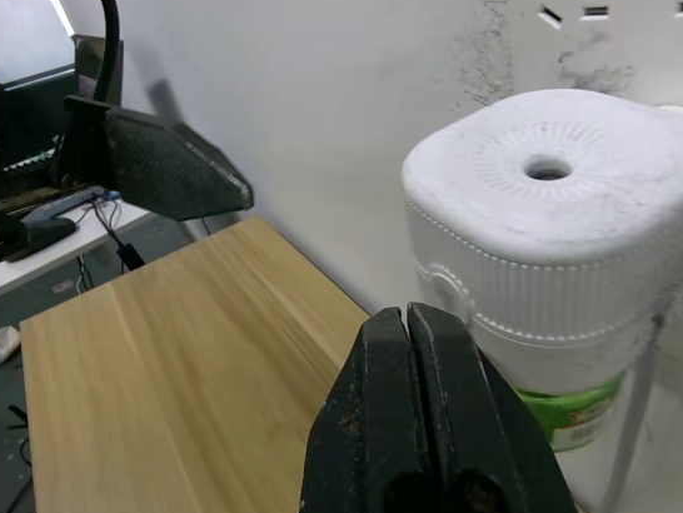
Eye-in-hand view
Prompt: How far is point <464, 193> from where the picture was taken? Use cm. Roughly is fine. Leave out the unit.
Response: 10

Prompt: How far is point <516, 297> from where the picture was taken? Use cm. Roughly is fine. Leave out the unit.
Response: 9

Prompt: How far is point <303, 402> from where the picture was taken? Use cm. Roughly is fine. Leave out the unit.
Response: 42

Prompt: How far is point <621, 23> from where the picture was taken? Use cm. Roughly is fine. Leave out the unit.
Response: 12

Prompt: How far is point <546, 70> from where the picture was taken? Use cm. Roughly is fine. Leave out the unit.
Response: 15

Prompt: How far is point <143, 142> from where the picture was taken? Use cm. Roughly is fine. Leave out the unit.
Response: 14

